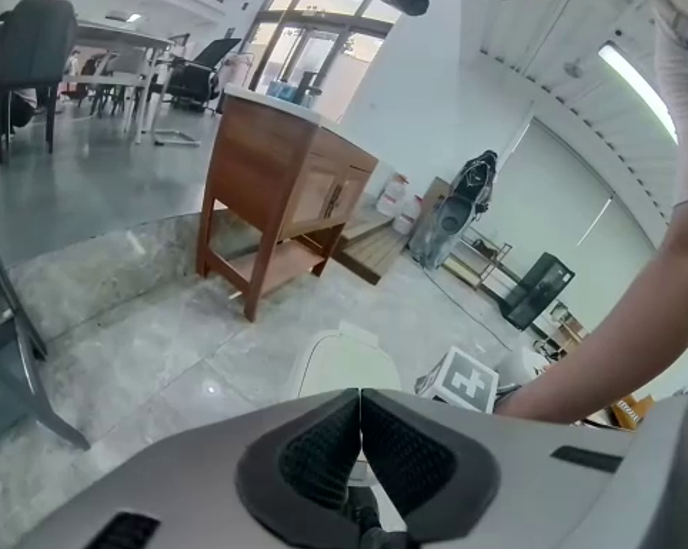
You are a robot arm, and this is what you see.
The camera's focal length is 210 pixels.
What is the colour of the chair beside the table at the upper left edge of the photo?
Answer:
Dark grey or black
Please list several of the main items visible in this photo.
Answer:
Cabinet, chairs, table, box with a cross, person's arm
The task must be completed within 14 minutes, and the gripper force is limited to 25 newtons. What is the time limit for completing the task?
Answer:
14 minutes
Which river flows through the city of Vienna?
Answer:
The Danube
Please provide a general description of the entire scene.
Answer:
The photo shows a bright indoor space viewed at a tilt, with a gripper in the foreground. A piece of furniture with legs stands on the tiled floor, and a table with chairs is visible in the background. A person's arm reaches in from the right side, and various items are placed along the far wall.
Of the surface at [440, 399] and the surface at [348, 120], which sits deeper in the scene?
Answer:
the surface at [348, 120]
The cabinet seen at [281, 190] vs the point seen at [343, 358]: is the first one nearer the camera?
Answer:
no
